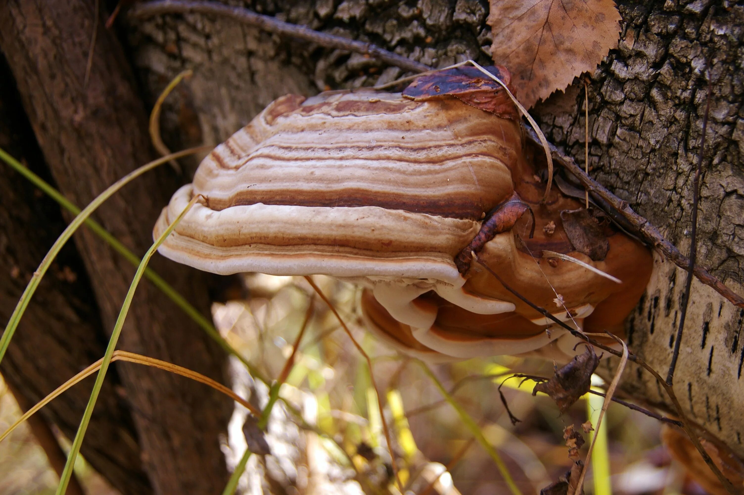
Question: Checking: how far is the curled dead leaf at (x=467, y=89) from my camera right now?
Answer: 183 mm

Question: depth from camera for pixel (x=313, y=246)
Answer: 155 mm

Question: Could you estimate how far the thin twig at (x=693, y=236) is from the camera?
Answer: 167 mm

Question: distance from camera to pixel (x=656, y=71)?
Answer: 184 mm

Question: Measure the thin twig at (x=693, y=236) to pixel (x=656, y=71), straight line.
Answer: 58 mm

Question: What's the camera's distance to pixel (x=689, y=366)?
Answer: 211 mm

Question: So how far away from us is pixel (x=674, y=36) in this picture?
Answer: 177 mm

